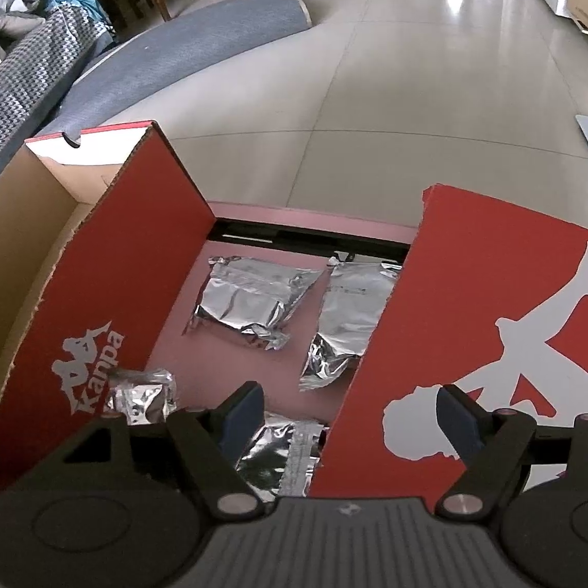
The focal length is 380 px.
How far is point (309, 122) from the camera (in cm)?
77.1
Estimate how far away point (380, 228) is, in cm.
30.0
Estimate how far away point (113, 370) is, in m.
0.24
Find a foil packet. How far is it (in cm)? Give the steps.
Position in the image: (358, 292)
Edges: (318, 387), (369, 262)
Apparent size = √((369 − 318)² + (387 − 262)²) = 135 px
True size ≈ 8.9 cm
Depth = focal length × true size / apparent size = 380 × 8.9 / 135 = 25.1 cm
